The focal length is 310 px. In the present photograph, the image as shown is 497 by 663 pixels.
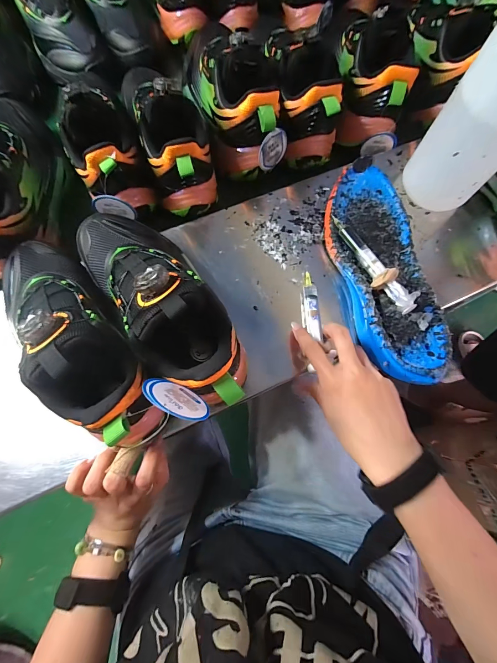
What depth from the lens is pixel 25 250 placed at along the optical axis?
0.322 meters

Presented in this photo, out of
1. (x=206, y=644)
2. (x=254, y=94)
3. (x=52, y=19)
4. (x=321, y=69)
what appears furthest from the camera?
(x=52, y=19)

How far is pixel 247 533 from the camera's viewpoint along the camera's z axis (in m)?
0.353

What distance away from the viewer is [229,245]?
0.395 m

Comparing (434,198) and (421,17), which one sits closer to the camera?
(434,198)

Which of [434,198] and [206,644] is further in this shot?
[434,198]

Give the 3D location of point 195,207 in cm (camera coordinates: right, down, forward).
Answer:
(-6.9, -16.0, 40.0)

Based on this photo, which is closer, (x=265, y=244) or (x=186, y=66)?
(x=265, y=244)

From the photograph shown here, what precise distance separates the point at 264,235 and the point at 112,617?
0.452 metres

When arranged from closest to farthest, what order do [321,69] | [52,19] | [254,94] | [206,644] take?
[206,644]
[254,94]
[321,69]
[52,19]

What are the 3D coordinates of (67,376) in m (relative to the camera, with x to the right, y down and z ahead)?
(-0.129, 0.032, 0.222)

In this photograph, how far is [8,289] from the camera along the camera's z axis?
0.314 metres

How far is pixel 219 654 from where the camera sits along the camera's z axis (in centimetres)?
18.9

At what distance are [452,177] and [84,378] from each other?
44.4cm

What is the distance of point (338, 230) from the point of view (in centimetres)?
36.9

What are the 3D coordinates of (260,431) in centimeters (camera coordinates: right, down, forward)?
(1.7, 14.6, 45.0)

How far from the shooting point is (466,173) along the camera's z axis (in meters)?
0.354

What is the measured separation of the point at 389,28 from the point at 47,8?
0.472 metres

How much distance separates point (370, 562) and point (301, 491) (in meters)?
0.099

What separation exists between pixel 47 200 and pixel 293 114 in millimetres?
329

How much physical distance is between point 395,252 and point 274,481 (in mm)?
334

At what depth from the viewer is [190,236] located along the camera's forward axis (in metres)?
0.397

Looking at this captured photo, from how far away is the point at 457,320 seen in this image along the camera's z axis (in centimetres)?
120.2
